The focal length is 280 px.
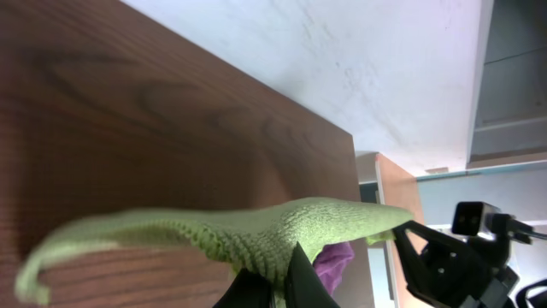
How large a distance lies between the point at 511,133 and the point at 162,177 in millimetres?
1941

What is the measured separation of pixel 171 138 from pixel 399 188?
1.497 metres

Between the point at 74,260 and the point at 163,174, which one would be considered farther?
the point at 163,174

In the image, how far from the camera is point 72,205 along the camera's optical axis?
0.236m

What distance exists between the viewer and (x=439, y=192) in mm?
2560

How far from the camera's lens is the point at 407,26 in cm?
45.0

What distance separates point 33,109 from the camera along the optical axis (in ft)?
0.737

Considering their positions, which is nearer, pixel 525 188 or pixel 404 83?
pixel 404 83

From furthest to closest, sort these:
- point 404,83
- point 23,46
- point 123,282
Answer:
1. point 404,83
2. point 123,282
3. point 23,46

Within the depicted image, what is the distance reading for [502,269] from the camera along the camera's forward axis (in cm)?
25.4

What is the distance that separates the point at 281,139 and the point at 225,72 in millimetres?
182

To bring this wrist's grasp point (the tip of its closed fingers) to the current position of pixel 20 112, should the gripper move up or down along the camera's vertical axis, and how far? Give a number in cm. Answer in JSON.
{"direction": "up", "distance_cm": 6.7}

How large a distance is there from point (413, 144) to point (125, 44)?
1190mm

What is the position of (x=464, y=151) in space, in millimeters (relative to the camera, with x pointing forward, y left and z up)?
(1505, -1036, 16)

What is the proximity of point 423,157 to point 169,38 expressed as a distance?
1.519 meters

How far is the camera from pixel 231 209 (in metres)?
0.404

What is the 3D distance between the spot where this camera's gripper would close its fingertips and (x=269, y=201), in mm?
401

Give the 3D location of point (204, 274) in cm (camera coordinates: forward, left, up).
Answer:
(34.5, 8.8, -14.9)

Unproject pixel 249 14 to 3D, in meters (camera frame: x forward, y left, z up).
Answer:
(0.379, 0.035, 0.192)

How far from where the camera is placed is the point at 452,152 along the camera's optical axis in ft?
4.781

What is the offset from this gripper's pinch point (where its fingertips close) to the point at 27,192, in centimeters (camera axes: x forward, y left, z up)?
(11.7, 19.1, 0.4)

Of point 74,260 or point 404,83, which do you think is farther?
point 404,83

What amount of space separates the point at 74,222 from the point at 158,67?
0.197 meters

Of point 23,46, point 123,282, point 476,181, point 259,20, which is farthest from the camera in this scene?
point 476,181

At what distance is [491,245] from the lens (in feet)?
0.930

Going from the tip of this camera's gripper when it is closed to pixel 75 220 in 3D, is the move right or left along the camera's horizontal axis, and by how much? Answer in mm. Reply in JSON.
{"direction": "left", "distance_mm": 171}

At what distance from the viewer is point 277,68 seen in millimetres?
514
